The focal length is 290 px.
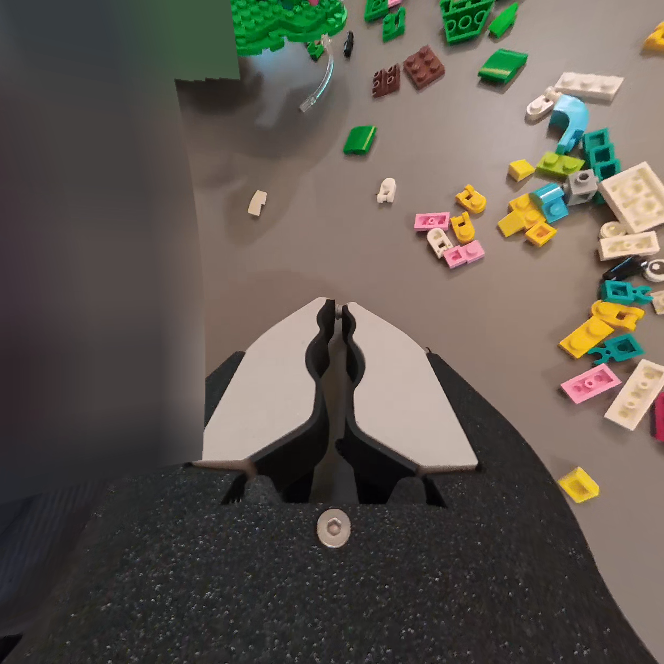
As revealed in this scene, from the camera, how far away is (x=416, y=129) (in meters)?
0.17

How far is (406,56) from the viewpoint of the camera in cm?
18.3

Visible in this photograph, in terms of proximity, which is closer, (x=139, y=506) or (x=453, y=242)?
(x=139, y=506)

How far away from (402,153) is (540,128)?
0.223ft

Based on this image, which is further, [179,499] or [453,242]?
[453,242]

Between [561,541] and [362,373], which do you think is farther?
[362,373]

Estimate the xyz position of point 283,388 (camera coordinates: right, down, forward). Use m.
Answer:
(-0.013, 0.016, 0.082)

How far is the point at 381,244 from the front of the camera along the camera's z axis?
0.16m

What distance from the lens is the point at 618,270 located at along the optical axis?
0.371 feet

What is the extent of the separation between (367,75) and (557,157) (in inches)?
5.40

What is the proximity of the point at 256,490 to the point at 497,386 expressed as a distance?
111mm

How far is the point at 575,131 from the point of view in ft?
0.42

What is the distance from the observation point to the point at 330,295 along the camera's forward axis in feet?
0.56

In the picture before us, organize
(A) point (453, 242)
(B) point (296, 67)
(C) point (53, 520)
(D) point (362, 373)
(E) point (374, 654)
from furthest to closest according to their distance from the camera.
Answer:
(B) point (296, 67)
(C) point (53, 520)
(A) point (453, 242)
(D) point (362, 373)
(E) point (374, 654)

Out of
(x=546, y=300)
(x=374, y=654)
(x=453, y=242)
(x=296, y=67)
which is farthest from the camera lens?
(x=296, y=67)

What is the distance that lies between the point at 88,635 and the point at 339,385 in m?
0.12

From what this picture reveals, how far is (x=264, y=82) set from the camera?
0.23 metres

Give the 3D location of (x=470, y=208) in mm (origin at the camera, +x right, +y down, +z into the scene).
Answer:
(69, -61, 144)

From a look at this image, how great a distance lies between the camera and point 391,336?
0.334 feet

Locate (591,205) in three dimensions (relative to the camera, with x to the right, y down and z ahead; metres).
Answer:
(0.114, -0.056, 0.125)

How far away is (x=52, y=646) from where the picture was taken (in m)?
0.04

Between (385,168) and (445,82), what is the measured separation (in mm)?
60
